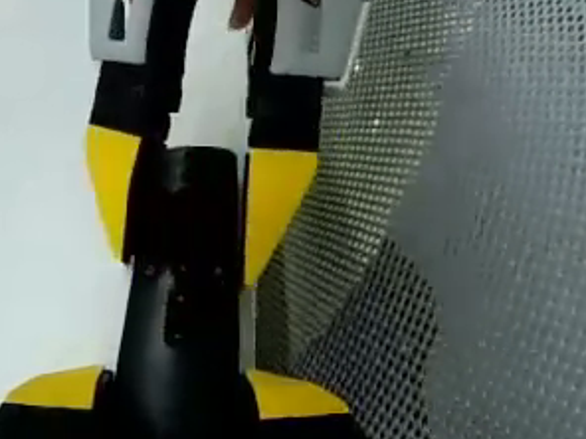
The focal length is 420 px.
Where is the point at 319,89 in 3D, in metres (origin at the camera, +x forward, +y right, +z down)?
(0.117, 0.009, -0.036)

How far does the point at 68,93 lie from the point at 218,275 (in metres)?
0.16

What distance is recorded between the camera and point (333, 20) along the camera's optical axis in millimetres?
110

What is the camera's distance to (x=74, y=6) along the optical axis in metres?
0.30

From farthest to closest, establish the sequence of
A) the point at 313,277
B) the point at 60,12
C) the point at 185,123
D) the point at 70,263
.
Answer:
the point at 60,12
the point at 185,123
the point at 313,277
the point at 70,263

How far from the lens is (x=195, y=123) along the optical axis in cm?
21.5

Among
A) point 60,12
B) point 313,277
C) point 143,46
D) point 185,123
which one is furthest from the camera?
point 60,12

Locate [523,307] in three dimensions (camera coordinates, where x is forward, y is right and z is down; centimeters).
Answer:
(12.0, 7.7, 3.0)

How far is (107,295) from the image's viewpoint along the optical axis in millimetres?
141

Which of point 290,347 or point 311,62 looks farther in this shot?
point 290,347

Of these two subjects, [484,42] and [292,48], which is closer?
[292,48]

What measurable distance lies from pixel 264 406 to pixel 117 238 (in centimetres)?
7.6

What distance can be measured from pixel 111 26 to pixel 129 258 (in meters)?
0.08

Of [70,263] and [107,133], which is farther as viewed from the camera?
[70,263]

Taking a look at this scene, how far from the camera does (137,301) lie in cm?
12.4

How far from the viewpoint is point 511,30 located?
0.457 feet

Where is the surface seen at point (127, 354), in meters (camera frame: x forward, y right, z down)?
(0.112, -0.046, 0.041)

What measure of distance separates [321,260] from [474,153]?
76 mm

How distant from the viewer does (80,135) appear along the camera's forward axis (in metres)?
0.19

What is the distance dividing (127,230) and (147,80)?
4.9cm

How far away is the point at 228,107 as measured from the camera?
0.23 m

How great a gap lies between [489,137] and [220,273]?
0.356 ft

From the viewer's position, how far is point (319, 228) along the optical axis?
0.18 m
